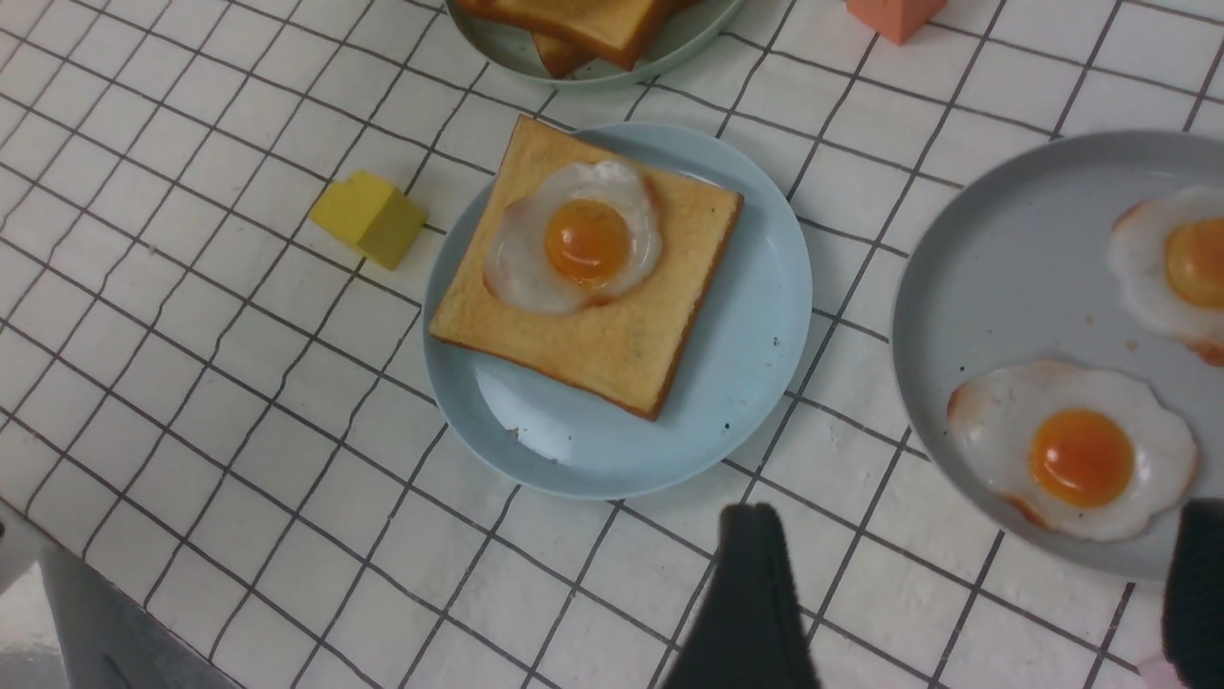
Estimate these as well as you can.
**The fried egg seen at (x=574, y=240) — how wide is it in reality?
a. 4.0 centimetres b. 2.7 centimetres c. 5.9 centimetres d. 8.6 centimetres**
d. 8.6 centimetres

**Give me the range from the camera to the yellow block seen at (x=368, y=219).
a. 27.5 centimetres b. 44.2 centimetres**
b. 44.2 centimetres

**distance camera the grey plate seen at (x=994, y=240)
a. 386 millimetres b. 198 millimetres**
a. 386 millimetres

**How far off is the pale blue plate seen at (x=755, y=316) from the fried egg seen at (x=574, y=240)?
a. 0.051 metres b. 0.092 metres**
b. 0.092 metres

